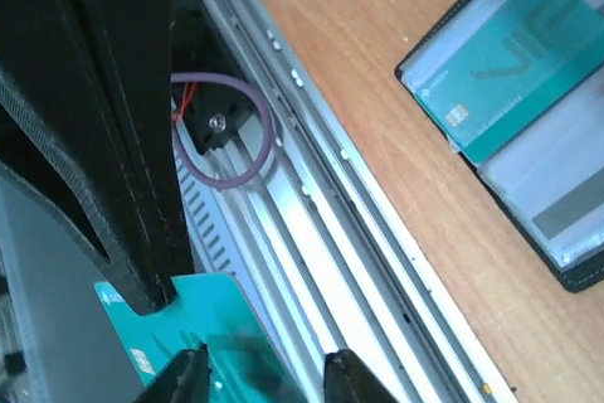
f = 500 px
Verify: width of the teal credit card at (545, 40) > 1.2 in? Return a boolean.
True

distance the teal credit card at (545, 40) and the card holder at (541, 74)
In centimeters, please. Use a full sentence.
The distance of the teal credit card at (545, 40) from the card holder at (541, 74) is about 1.6 cm.

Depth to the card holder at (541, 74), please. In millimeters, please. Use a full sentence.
The estimated depth of the card holder at (541, 74) from the camera is 237 mm.

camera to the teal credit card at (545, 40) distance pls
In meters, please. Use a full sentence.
From the viewpoint of this photo, the teal credit card at (545, 40) is 0.236 m away.

